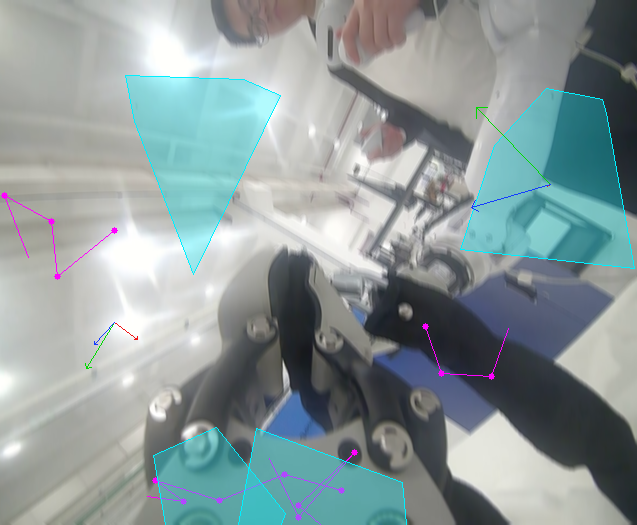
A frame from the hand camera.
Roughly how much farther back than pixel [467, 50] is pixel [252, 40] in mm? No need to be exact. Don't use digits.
One hundred fifty-eight millimetres.
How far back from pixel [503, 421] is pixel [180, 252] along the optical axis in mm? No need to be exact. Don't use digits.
Four thousand two hundred forty-seven millimetres.
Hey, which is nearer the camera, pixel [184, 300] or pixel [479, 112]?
Pixel [479, 112].
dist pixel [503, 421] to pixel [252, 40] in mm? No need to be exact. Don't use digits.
Nine hundred sixty-one millimetres.
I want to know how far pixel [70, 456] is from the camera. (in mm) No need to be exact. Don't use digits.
Three thousand four hundred sixty millimetres.
